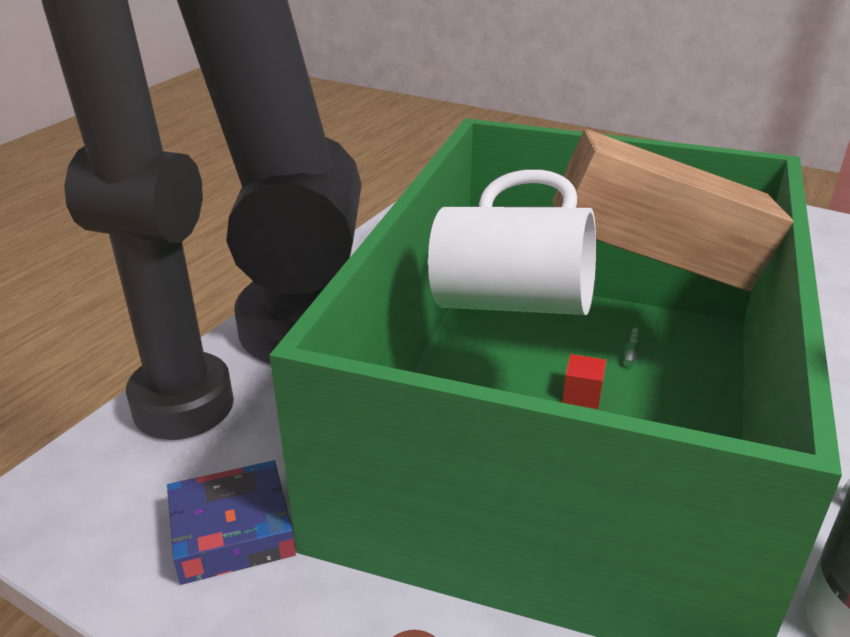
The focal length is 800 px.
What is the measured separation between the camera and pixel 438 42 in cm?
316.8

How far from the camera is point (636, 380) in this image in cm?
70.3

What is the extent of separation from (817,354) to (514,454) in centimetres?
18.3

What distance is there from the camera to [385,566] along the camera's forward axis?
0.53 meters

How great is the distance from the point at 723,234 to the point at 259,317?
40.0 cm

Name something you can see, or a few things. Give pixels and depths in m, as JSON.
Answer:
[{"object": "box", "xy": [228, 522], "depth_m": 0.539}]

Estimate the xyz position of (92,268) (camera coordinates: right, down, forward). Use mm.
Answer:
(-902, -136, 2177)

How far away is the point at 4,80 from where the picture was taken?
285.4 cm

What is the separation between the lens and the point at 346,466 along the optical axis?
1.596 ft

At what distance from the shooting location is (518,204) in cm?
78.9

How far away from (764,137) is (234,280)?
6.094ft

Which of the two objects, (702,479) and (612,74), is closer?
(702,479)

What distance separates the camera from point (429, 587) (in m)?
0.52

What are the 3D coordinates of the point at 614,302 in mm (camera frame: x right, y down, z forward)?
(190, -16, 808)

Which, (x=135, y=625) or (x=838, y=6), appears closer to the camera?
(x=135, y=625)

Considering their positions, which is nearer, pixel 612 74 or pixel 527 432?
pixel 527 432

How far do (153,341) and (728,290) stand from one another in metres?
0.52

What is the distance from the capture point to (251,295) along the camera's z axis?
2.494 feet
